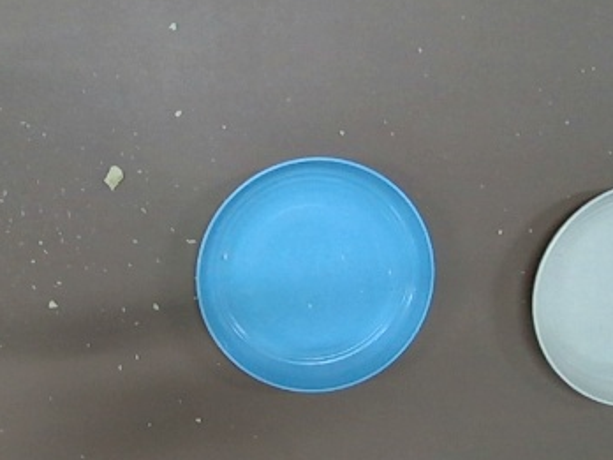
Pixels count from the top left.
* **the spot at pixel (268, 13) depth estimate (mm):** 562
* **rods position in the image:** rods not found
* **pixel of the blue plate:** (316, 274)
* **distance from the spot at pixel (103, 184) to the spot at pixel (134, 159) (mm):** 34
